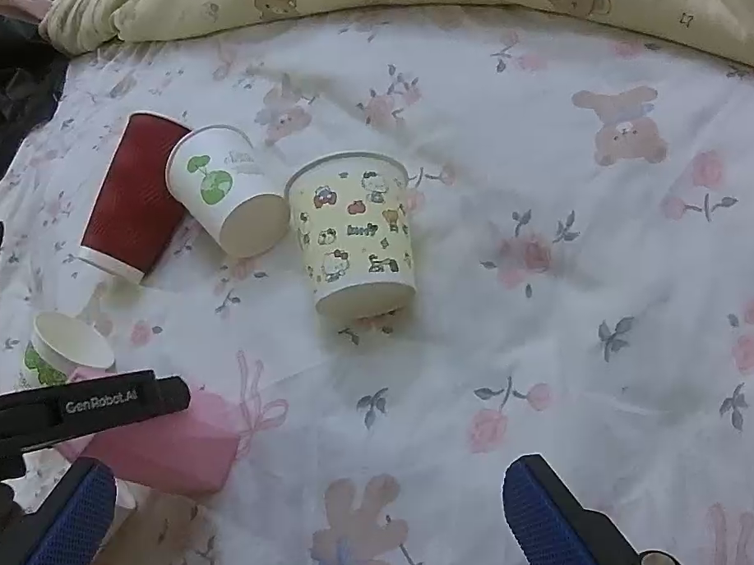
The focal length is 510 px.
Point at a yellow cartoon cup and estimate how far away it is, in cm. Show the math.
Position in the image: (349, 213)
Opposite edges: (301, 245), (407, 224)
Span in the image = √((407 − 301)² + (245 − 224)²) = 108 px
Actual span ≈ 5.5 cm
Distance = focal length × actual span / span in the image = 510 × 5.5 / 108 = 26.0 cm
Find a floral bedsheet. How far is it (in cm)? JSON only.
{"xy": [700, 281], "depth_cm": 17.7}
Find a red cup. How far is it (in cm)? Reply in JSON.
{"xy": [134, 221], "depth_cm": 37.8}
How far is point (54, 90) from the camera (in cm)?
78.0
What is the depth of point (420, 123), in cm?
30.4
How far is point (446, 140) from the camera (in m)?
0.290
